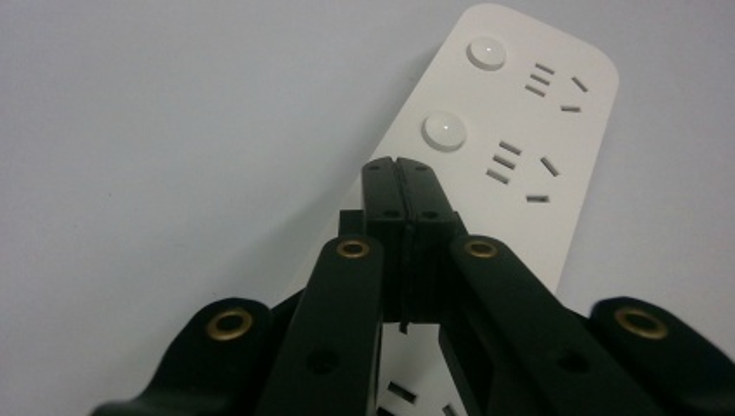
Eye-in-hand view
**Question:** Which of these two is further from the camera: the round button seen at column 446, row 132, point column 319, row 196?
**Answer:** point column 319, row 196

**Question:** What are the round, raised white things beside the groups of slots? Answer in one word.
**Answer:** Buttons

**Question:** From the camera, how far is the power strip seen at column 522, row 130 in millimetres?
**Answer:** 128 millimeters

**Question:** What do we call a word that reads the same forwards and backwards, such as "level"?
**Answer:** A word that reads the same in both directions is called a palindrome.

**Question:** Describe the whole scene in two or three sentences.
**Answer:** A black gripper with brass-coloured rings at its joints reaches in from the bottom of the view, its two fingers closed together. Beneath it, a white power strip with sockets and round buttons lies at an angle on a plain, pale surface.

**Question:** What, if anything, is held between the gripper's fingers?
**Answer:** Nothing visible; the fingers are closed together

